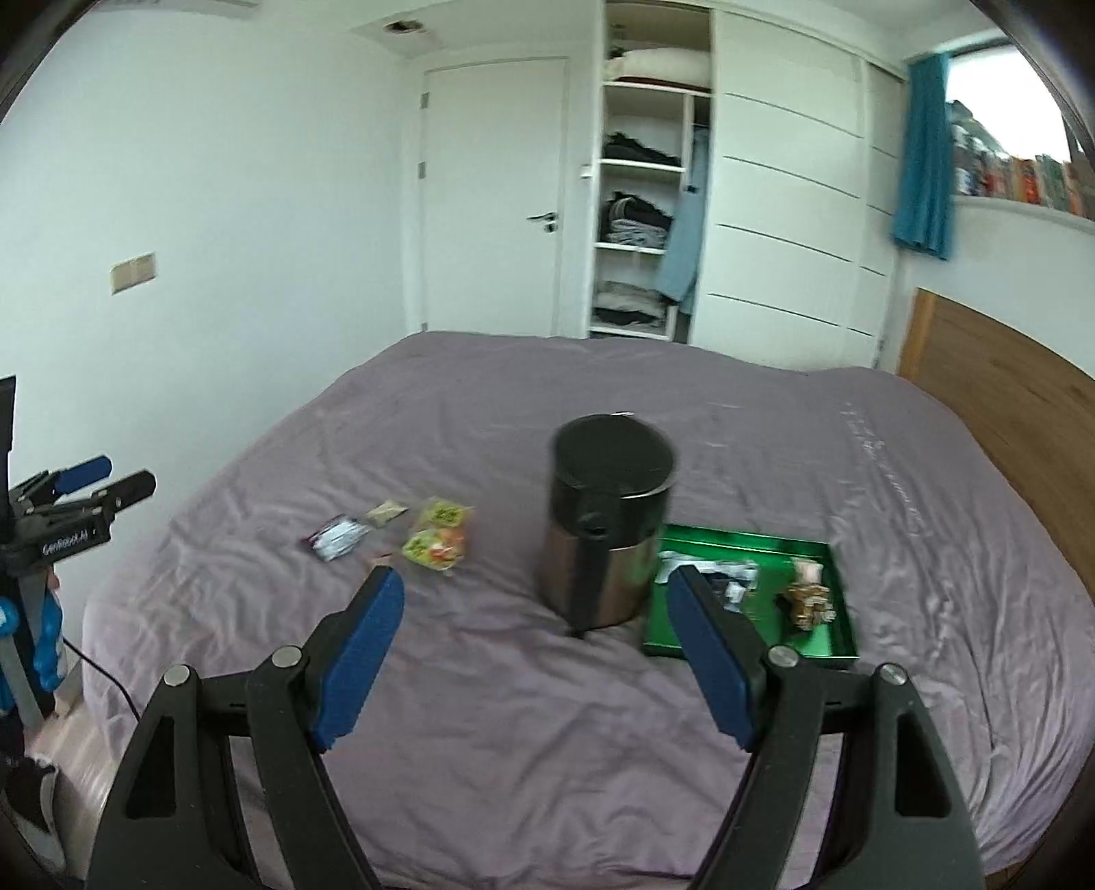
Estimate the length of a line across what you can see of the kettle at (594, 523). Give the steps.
Real size ~ 11.6 cm
Opposite edges: (549, 519), (659, 530)
Size in the image = sqrt((659 - 549)**2 + (530 - 519)**2) = 111 px
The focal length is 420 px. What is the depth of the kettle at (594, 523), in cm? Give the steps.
Depth = focal length * real size / size in the image = 420 * 11.6 / 111 = 43.9 cm
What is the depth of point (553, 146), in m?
1.802
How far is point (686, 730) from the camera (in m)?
0.355
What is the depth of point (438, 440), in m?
0.827
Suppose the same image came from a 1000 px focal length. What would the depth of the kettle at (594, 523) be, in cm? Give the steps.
Depth = focal length * real size / size in the image = 1000 * 11.6 / 111 = 104.5 cm
